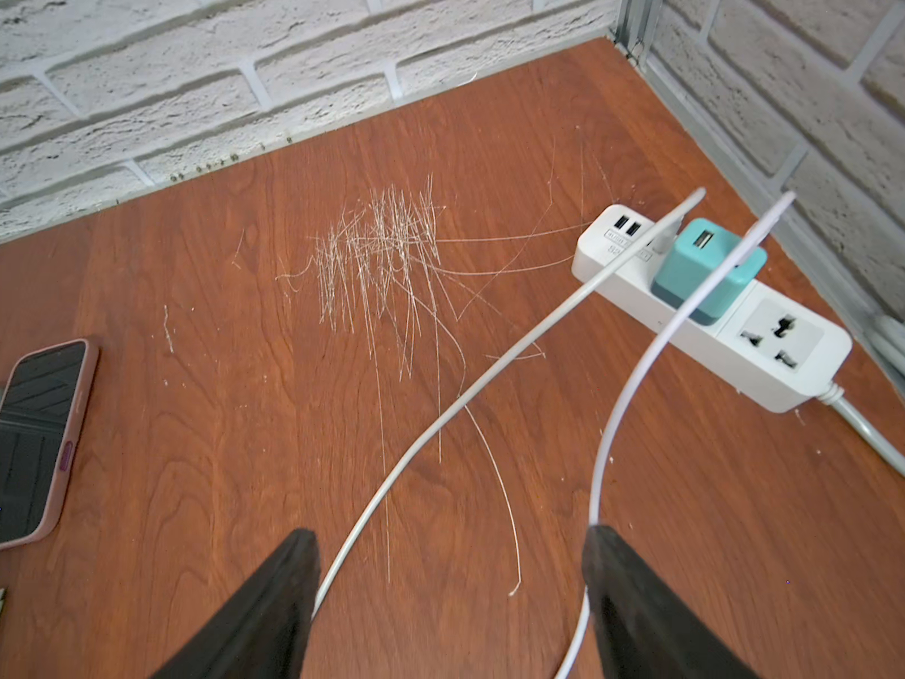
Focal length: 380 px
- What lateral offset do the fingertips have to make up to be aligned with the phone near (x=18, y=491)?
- 33 cm left
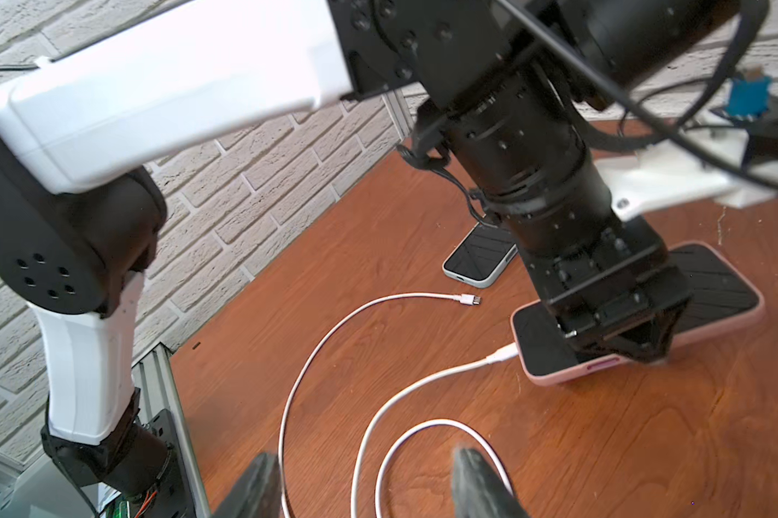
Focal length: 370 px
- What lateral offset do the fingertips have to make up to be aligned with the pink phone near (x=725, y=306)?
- 23 cm right
